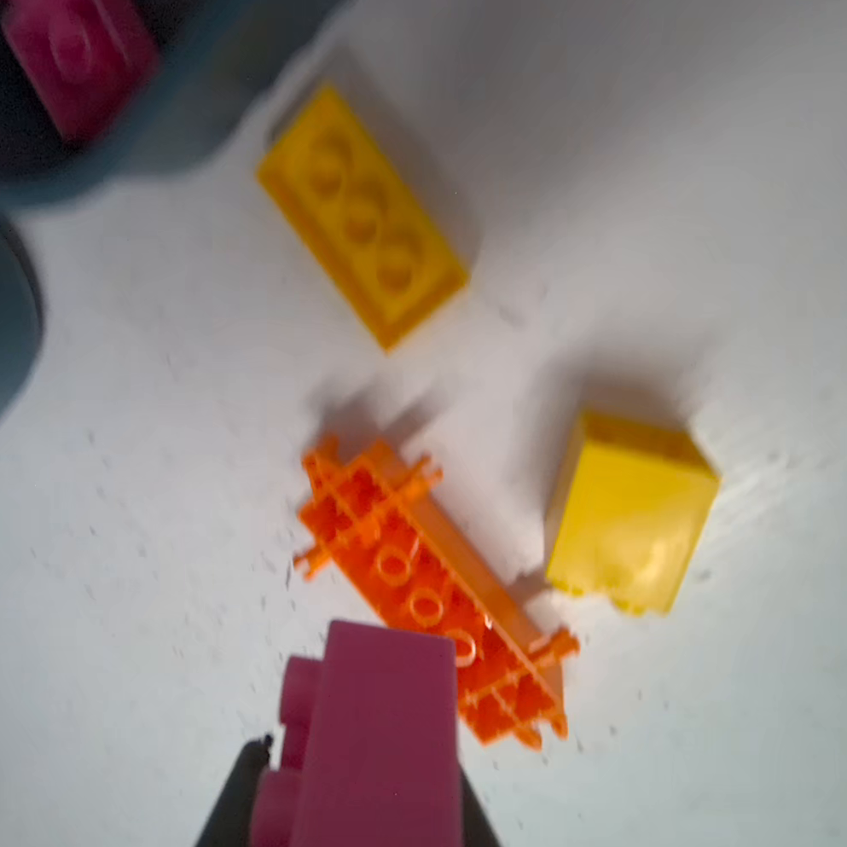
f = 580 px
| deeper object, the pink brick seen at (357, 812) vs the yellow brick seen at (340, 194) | the yellow brick |
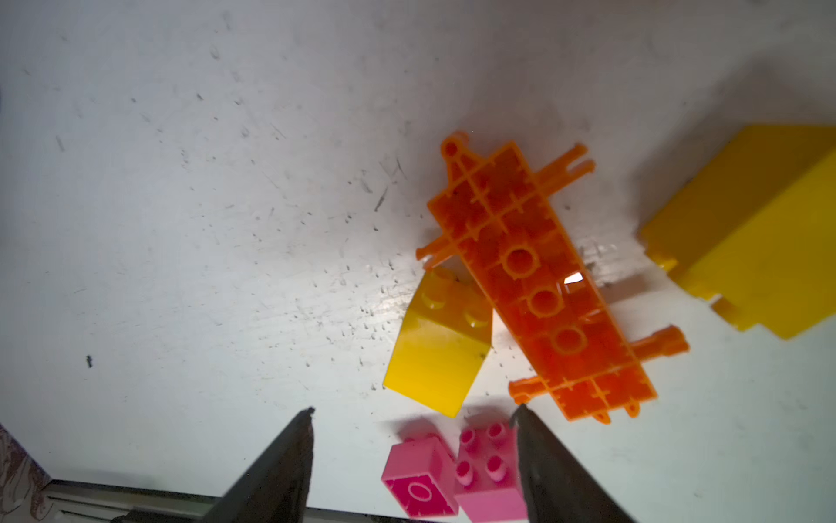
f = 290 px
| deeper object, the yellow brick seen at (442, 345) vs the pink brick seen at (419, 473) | the pink brick |
